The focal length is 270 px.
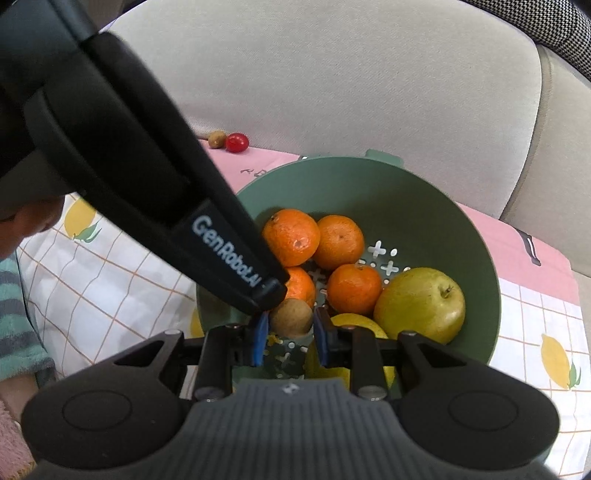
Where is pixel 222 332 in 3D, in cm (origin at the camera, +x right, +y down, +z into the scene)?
(-2.6, 2.9, 9.3)

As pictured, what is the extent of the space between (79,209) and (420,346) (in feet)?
1.27

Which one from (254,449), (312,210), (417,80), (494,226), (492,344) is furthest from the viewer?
(494,226)

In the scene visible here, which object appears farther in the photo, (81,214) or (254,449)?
(81,214)

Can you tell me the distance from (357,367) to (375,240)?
202 mm

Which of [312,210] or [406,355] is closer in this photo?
[406,355]

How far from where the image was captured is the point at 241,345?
9.7 cm

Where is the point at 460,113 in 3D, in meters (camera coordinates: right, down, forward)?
(0.208, -0.171, 0.274)

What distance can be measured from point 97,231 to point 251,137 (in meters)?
0.25

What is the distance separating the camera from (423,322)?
16.2 cm

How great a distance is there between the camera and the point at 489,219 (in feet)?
1.03

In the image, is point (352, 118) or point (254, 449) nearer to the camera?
point (254, 449)

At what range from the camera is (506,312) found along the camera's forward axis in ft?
0.74

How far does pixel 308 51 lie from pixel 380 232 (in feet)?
0.82

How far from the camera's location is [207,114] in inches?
14.79

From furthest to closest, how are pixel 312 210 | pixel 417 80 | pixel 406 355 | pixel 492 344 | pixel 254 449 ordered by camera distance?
1. pixel 417 80
2. pixel 312 210
3. pixel 492 344
4. pixel 406 355
5. pixel 254 449

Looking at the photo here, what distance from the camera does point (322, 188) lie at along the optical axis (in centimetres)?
23.4

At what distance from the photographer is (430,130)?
0.30 meters

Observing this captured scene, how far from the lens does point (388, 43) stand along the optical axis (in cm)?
26.0

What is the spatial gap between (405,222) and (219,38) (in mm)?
359

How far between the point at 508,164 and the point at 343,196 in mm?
257

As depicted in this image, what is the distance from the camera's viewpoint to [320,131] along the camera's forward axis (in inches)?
13.59

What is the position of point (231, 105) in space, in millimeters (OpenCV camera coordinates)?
(-93, -209, 358)
